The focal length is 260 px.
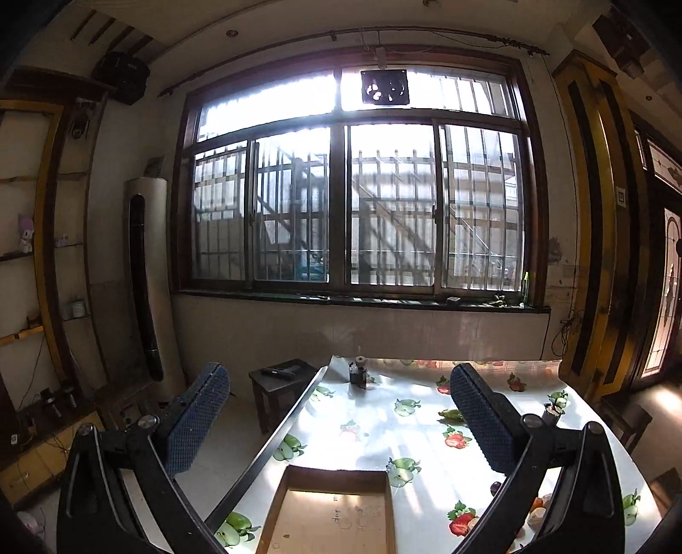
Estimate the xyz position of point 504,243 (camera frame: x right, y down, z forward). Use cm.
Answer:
(102.1, -27.4, 138.6)

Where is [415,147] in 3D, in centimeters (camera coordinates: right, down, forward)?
(47.3, -87.8, 143.0)

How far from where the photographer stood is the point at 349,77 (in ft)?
4.606

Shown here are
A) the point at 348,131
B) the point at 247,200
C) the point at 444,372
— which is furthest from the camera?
the point at 247,200

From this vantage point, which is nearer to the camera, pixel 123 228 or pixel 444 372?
pixel 444 372

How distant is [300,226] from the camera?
66.27 inches

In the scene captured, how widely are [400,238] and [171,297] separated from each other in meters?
1.813

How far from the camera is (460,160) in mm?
1359

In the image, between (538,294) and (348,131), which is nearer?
(538,294)

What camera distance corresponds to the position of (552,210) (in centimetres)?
116.3

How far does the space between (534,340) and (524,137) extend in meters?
1.321

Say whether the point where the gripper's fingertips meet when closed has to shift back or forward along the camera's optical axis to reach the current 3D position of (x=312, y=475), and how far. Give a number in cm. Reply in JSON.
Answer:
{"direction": "forward", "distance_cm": 30.1}

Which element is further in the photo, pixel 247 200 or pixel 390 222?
pixel 247 200

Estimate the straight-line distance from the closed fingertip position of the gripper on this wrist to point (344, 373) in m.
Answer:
0.792

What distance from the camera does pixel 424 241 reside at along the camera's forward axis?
152.7cm

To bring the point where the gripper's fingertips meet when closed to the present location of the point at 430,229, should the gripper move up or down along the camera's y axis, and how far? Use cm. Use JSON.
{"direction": "up", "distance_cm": 38.6}

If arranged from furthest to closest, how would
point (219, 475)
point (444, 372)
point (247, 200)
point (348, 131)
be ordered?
point (247, 200)
point (348, 131)
point (219, 475)
point (444, 372)

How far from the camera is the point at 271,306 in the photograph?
5.381ft

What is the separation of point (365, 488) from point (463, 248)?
1.408 meters

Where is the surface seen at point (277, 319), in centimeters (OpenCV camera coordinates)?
(-40.0, 21.0, 164.5)

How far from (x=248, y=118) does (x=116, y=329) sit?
184.2cm

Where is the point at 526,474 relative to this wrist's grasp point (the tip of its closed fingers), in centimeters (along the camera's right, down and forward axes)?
(4.8, 1.4, -8.9)

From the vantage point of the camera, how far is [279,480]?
1.382 feet

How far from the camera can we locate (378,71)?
1.321m

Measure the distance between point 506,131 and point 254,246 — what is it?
1920 mm

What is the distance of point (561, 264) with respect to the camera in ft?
3.965

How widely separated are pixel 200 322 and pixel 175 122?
1.746 meters
